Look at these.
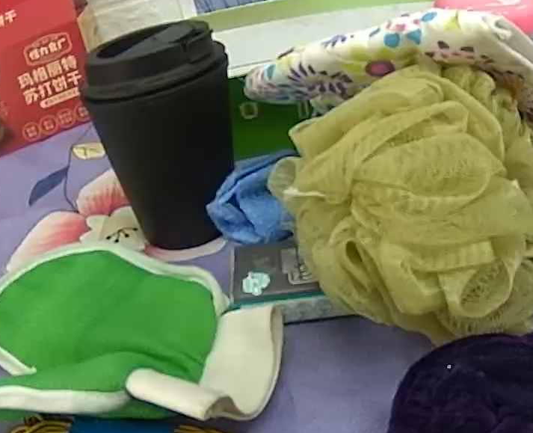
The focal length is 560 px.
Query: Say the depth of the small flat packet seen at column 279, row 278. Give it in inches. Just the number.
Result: 10.1
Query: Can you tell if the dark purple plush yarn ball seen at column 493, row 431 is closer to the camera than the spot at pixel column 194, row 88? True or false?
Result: True.
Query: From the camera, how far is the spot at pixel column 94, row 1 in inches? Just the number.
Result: 24.0
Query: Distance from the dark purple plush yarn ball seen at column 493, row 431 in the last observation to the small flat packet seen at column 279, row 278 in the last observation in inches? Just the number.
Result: 5.2
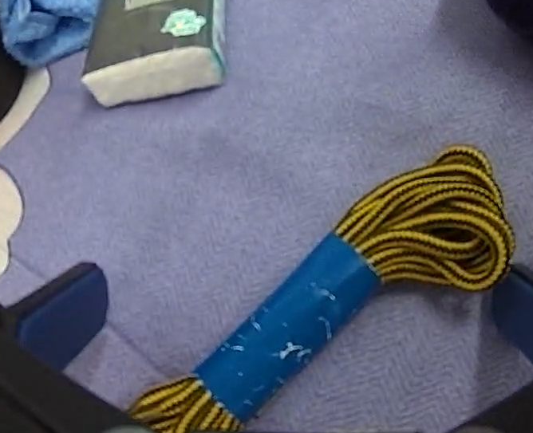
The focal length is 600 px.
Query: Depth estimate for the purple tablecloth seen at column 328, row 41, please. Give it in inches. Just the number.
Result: 7.7
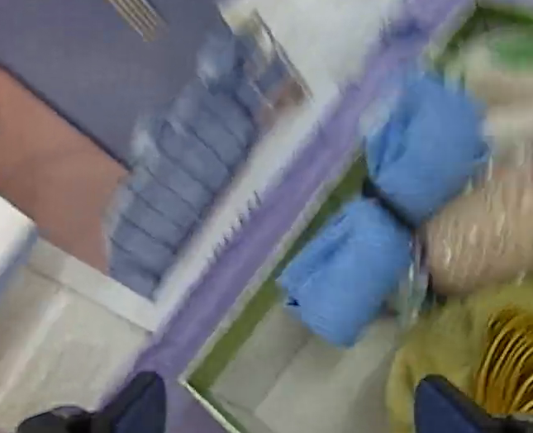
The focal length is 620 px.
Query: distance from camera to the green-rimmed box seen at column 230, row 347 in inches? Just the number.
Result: 12.3
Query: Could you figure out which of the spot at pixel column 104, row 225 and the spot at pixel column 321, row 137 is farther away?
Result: spot at pixel column 321, row 137
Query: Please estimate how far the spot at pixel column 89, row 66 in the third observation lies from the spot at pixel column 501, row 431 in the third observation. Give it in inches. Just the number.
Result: 10.1
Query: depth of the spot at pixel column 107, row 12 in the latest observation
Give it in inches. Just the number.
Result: 11.0
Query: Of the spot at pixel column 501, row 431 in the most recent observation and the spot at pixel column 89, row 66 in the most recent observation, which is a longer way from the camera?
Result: spot at pixel column 89, row 66 in the most recent observation
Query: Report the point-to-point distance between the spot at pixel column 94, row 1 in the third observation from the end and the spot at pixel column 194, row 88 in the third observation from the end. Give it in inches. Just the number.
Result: 16.2
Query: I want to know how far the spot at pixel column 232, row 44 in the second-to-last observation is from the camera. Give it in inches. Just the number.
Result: 8.1
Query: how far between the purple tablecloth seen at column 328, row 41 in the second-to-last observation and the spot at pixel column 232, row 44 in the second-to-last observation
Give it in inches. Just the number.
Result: 1.4
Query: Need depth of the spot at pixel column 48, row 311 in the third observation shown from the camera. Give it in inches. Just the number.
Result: 13.2
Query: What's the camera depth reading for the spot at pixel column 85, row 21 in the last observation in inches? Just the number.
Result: 10.8
